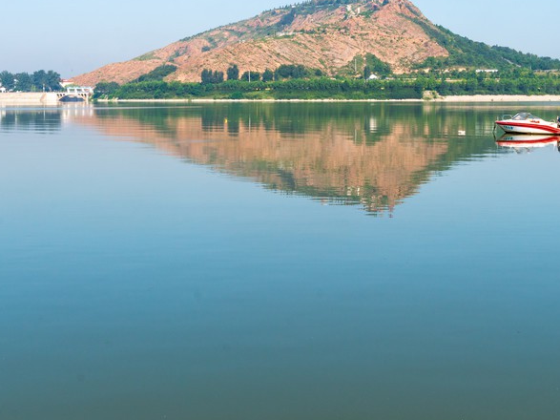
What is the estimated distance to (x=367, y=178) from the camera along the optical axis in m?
31.5

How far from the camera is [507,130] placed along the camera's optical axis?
57.5 meters

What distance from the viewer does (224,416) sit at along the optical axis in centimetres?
936

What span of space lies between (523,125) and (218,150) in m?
21.7

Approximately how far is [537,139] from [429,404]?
4734 cm

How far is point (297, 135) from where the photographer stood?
60816mm

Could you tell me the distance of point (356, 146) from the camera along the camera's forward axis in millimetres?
48762

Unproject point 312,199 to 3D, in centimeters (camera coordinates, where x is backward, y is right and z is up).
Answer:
(-2593, 96, 33)

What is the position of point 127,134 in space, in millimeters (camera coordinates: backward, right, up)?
(-65835, -11083, 5584)

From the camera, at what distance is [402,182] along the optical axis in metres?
30.2

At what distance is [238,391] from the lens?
32.9 feet

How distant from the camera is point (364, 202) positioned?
81.7 ft

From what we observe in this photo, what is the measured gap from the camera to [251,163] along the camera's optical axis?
37.9 metres

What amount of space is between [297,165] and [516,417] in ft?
92.7

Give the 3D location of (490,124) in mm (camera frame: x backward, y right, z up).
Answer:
(-78245, 18921, 7647)

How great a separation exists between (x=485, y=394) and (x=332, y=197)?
16869 millimetres
